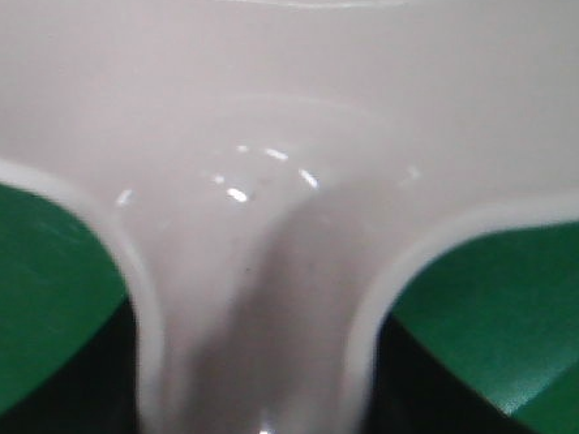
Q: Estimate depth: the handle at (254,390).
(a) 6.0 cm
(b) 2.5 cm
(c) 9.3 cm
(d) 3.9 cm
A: c
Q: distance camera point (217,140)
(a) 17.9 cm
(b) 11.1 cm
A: b
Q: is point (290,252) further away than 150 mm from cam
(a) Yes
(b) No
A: b
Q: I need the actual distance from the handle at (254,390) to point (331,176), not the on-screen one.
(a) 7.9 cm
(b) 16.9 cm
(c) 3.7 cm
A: c
